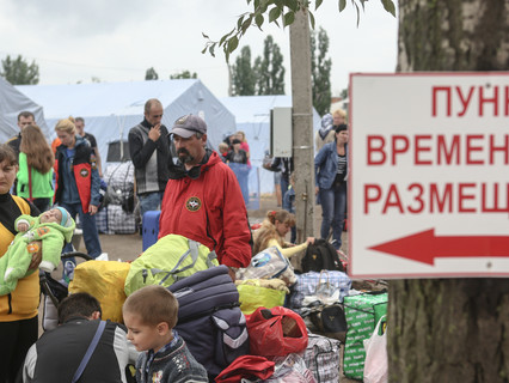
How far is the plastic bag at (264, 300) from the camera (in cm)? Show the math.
Opposite edges: (238, 300), (286, 293)
Physical size ~ 36.2 cm
Apparent size = sqrt((286 - 238)**2 + (300 - 293)**2) = 49 px
Focal length ~ 630 px
Distance = focal length * physical size / apparent size = 630 * 36.2 / 49 = 465.4 cm
